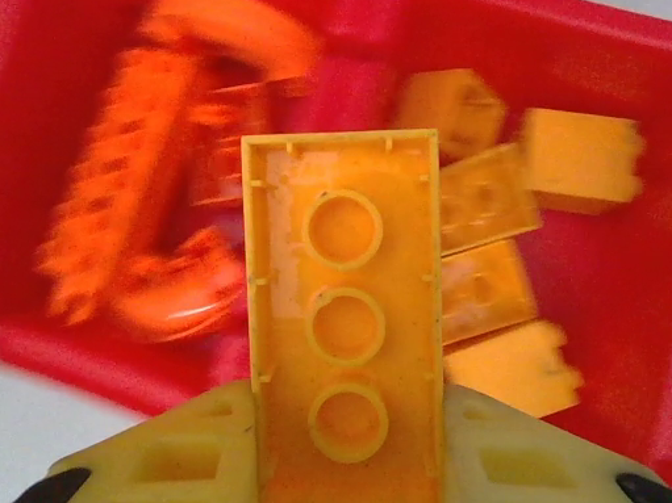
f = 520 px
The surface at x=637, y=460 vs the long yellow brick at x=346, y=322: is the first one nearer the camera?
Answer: nope
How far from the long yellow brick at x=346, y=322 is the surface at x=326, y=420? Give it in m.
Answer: Best guess: 0.017 m.
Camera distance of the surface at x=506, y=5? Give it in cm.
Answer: 15.1 cm or so.
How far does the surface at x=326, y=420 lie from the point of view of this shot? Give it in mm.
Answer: About 86 mm.
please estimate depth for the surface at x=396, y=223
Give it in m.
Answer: Looks like 0.083 m.
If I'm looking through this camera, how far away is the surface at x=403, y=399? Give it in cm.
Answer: Roughly 8.4 cm from the viewpoint.
